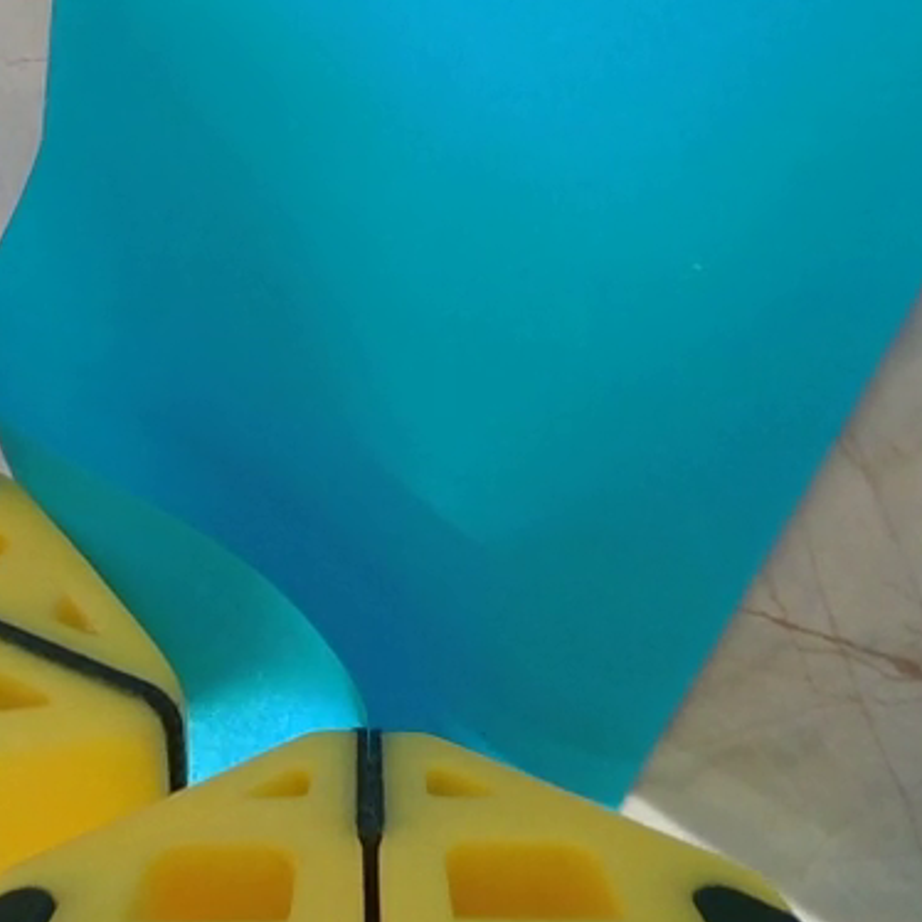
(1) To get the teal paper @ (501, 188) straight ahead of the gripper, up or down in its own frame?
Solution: Up
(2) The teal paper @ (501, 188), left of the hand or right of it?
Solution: Right
